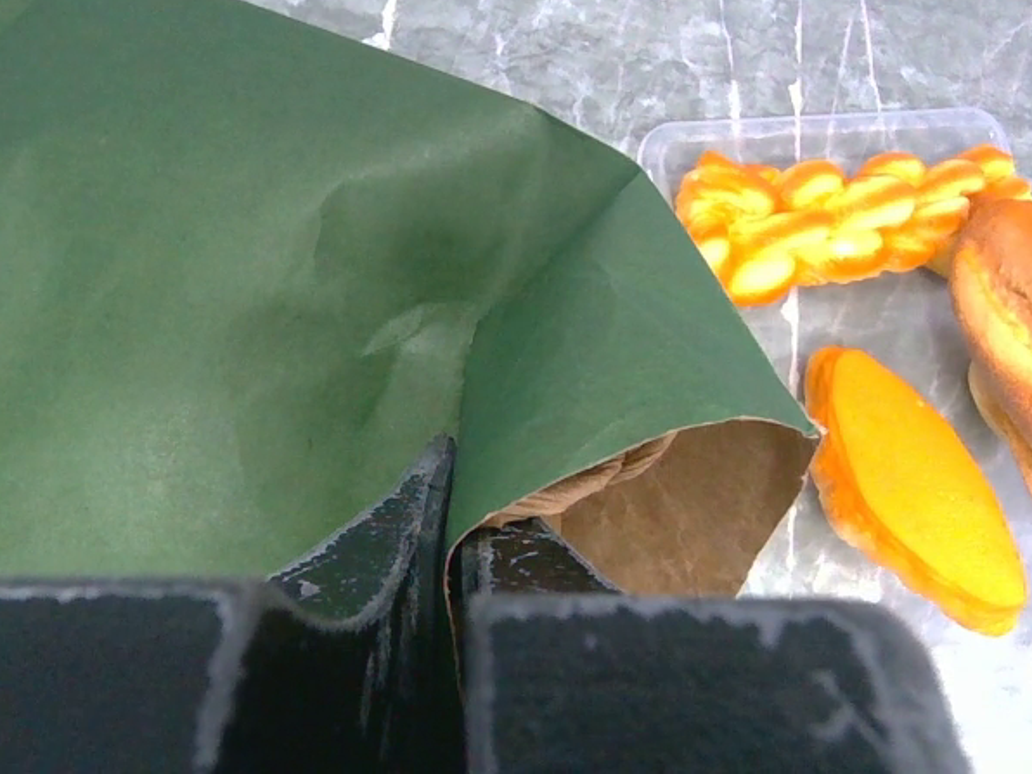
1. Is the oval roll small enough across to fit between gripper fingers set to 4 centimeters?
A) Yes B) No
B) No
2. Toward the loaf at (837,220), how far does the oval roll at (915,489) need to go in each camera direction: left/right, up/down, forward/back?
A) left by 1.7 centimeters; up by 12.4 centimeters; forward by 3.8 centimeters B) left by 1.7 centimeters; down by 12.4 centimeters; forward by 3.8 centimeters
A) left by 1.7 centimeters; up by 12.4 centimeters; forward by 3.8 centimeters
